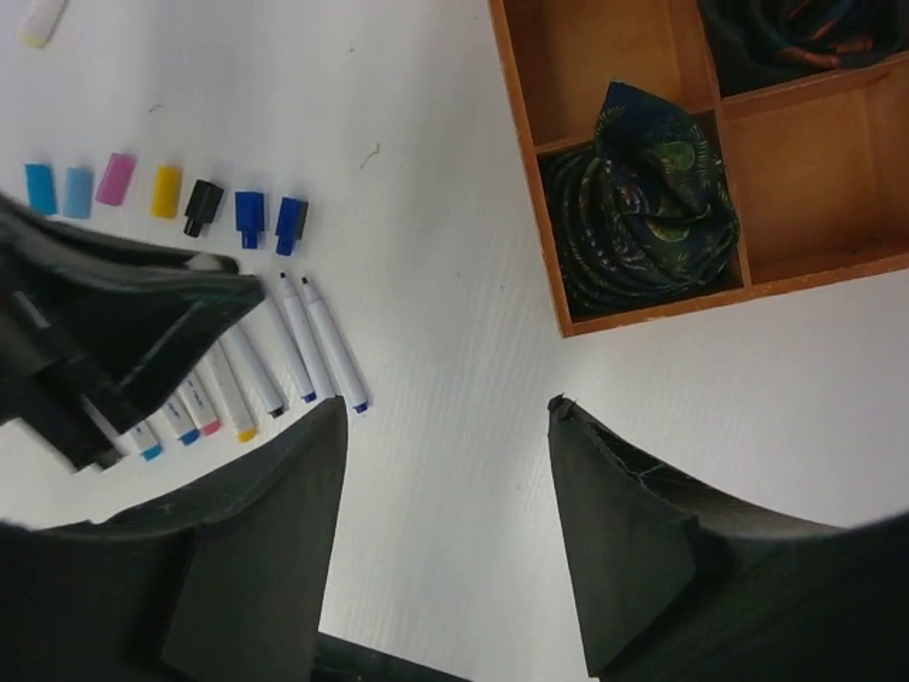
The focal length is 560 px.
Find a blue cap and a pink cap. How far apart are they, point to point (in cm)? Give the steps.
Blue cap: at (250, 202), depth ≈ 32.0 cm
Pink cap: at (111, 191), depth ≈ 33.3 cm
Gap in the image plane ≈ 9.1 cm
Depth gap = 33.3 − 32.0 = 1.3 cm
Straight-line distance = √(gap in the image plane² + depth gap²) = √(9.1² + 1.3²) = 9.2 cm
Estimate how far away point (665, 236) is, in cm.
23.5
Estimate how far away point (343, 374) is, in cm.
33.2
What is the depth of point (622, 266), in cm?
25.5
